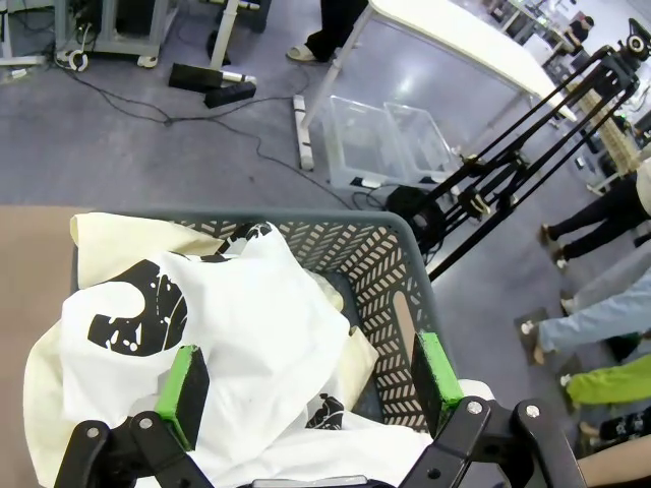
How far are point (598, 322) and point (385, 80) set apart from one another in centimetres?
207.3

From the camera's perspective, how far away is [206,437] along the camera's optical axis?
19.0 cm

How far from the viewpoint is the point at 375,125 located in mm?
2004

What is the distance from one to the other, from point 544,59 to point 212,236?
486.8 centimetres

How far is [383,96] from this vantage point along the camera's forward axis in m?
2.337

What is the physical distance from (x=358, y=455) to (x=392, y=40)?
3.212 metres

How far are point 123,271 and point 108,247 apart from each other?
0.079ft

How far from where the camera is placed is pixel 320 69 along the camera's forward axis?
2.188 meters

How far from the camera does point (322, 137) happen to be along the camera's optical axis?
1875 mm

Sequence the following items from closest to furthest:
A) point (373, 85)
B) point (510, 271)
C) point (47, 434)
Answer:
point (47, 434), point (510, 271), point (373, 85)

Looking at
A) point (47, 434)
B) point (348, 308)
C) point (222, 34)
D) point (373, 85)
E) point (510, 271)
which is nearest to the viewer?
point (47, 434)

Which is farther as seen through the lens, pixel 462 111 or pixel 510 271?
pixel 462 111

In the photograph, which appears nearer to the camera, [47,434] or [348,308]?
[47,434]

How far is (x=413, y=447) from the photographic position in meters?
0.241

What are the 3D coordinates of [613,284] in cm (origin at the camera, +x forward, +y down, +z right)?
(179.2, 18.5, 177.9)

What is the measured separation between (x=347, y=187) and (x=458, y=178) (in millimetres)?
651

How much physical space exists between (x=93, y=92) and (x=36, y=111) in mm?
310

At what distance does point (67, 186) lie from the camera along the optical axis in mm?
1208

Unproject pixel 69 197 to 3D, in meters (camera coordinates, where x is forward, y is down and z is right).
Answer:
(1.195, -0.221, -1.003)

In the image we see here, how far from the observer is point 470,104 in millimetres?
2617

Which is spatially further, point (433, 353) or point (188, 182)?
point (188, 182)

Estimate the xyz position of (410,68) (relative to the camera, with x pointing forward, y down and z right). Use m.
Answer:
(2.671, -1.493, 0.679)

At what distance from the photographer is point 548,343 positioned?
1687mm
